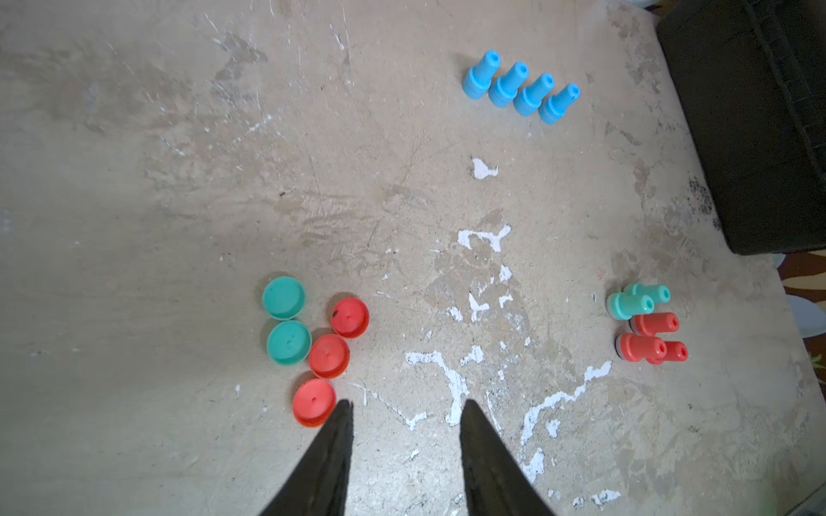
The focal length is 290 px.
- What is the projected distance from the fingertips to the red cap seen at (351, 316) along the approach direction?
- 4.1 inches
- Could you work out how far sideways the hand has to go to line up with the red cap seen at (351, 316)?
- 1.6 inches left
